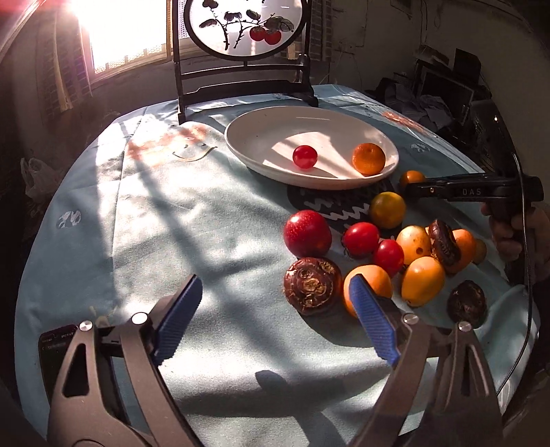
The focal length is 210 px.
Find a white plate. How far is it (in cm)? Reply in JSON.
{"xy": [264, 137], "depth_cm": 32.7}
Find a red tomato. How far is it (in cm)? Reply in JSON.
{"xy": [388, 255], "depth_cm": 15.2}
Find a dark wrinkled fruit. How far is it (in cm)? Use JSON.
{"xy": [314, 283], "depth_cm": 13.9}
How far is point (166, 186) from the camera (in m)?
0.236
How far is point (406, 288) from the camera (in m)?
0.137
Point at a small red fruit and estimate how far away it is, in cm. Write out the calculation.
Location: (306, 233)
Edges: (283, 234), (331, 233)
Size in pixels = sqrt((331 - 283)^2 + (234 - 233)^2) = 48 px
True size ≈ 3.8 cm
Distance = focal length * true size / size in pixels = 210 * 3.8 / 48 = 16.6 cm
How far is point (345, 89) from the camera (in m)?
0.667
